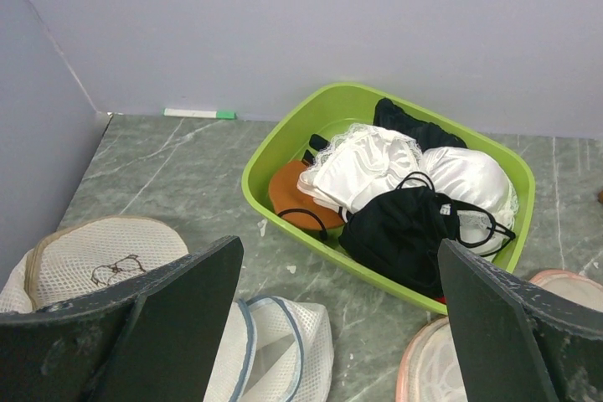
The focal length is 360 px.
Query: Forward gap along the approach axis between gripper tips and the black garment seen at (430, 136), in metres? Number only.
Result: 0.331
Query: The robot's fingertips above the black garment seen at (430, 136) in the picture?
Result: no
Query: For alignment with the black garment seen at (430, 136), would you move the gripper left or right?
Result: right
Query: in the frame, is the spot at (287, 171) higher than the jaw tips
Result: yes
